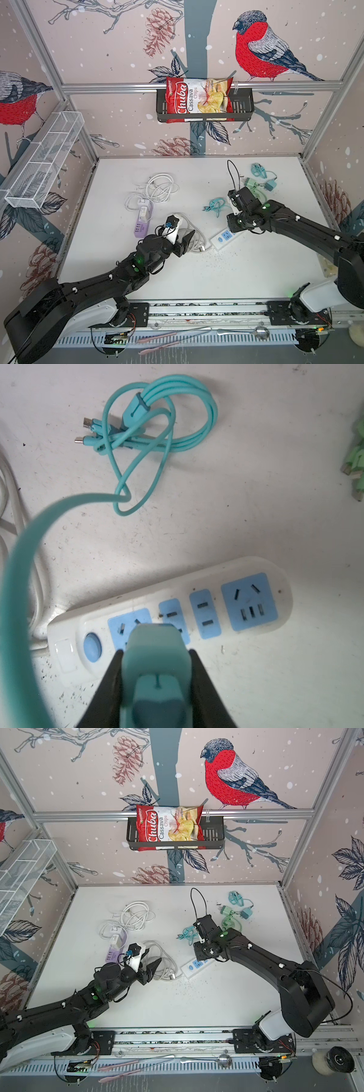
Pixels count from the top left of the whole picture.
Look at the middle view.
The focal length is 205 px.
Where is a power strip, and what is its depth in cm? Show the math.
Pixel: (249, 601)
Edges: (50, 651), (289, 585)
Span in the image = sqrt((289 - 50)**2 + (651 - 585)**2) = 248 px
Actual span ~ 18.9 cm
Depth = focal length * actual span / span in the image = 205 * 18.9 / 248 = 15.6 cm
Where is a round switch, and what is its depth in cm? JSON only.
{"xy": [92, 647], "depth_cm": 15.9}
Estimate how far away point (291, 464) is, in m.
0.172
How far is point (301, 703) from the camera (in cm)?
17.4
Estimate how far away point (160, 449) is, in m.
0.176
